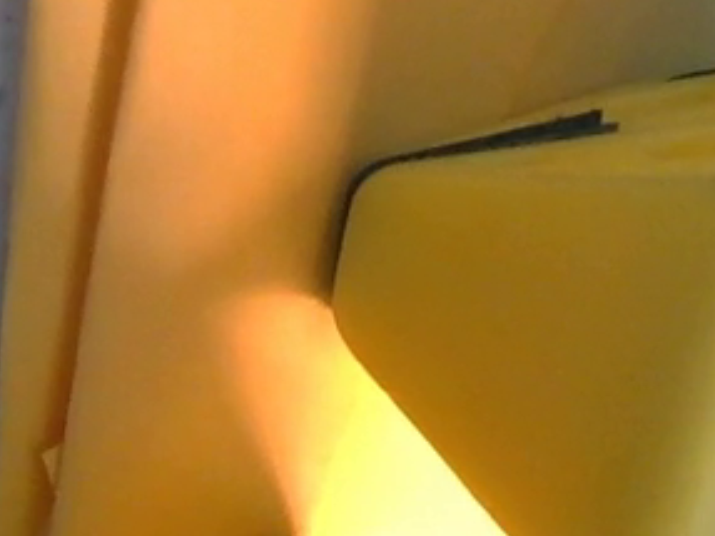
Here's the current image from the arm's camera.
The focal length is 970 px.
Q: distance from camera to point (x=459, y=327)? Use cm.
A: 7.3 cm
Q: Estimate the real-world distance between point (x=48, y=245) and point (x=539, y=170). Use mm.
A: 35 mm
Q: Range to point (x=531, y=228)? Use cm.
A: 6.8 cm
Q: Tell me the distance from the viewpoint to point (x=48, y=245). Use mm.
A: 67 mm
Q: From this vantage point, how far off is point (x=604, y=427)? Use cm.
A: 6.4 cm
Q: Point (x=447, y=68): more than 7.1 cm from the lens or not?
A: yes
